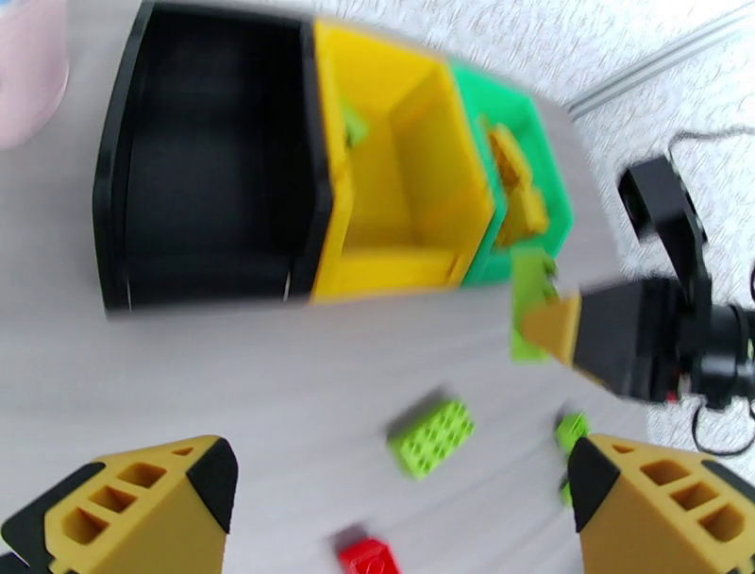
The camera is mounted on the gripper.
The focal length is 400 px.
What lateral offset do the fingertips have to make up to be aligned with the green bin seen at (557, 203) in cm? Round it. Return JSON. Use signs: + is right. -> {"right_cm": 15}
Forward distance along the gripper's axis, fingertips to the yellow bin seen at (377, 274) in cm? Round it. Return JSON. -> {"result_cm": 16}
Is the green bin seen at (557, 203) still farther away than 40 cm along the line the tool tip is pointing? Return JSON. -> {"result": false}
